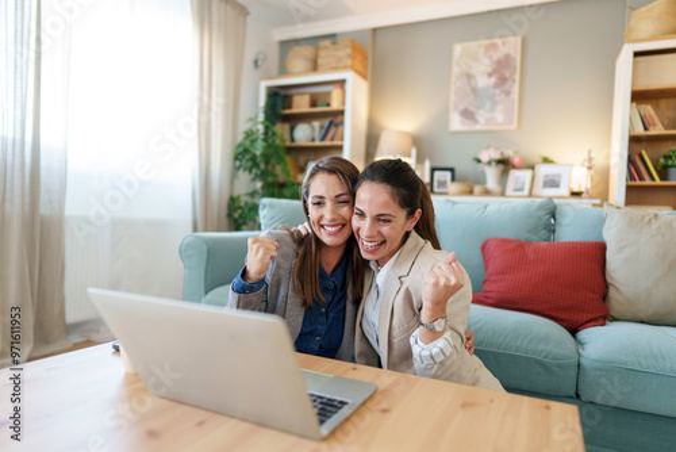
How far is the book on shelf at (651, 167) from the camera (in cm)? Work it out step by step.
Opposite edges: (641, 149), (658, 181)
Physical size ≈ 25.0 cm
Apparent size = √((658 - 641)² + (181 - 149)²) = 36 px
Focal length ≈ 460 px
Depth = focal length × physical size / apparent size = 460 × 25.0 / 36 = 319.4 cm
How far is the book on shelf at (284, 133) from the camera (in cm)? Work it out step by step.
Opposite edges: (279, 122), (291, 142)
Physical size ≈ 22.9 cm
Apparent size = √((291 - 279)² + (142 - 122)²) = 23 px
Depth = focal length × physical size / apparent size = 460 × 22.9 / 23 = 458.0 cm
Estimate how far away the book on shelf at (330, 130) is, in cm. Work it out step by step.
Opposite edges: (336, 120), (325, 141)
Physical size ≈ 21.4 cm
Apparent size = √((336 - 325)² + (141 - 120)²) = 24 px
Depth = focal length × physical size / apparent size = 460 × 21.4 / 24 = 410.2 cm
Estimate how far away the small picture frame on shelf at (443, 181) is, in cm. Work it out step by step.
Opposite edges: (442, 167), (442, 193)
Physical size ≈ 22.9 cm
Apparent size = 193 - 167 = 26 px
Depth = focal length × physical size / apparent size = 460 × 22.9 / 26 = 405.2 cm
